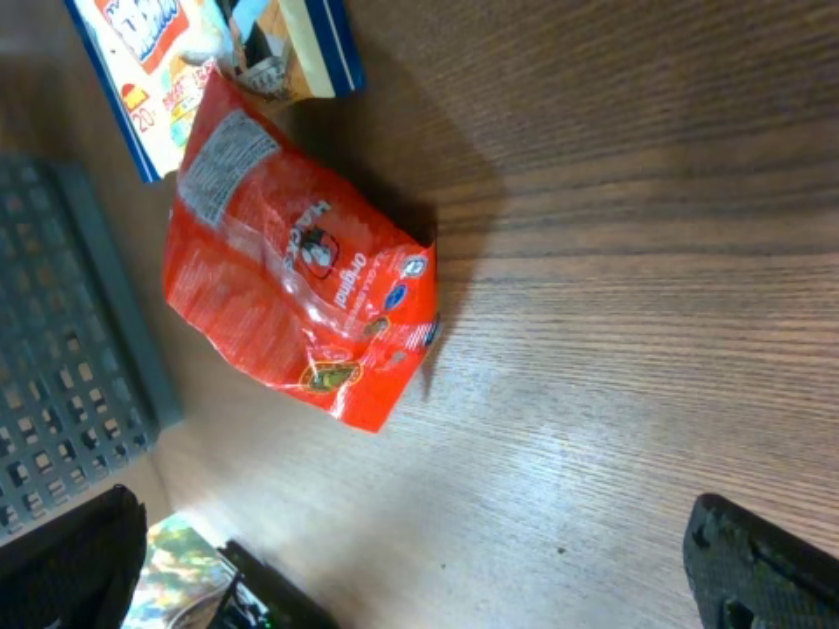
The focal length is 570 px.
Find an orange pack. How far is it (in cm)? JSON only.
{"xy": [299, 278], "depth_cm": 21.8}
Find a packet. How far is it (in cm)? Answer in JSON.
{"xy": [159, 42], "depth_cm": 27.3}
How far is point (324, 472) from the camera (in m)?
0.398
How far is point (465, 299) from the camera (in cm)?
22.1
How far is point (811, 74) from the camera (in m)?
0.116
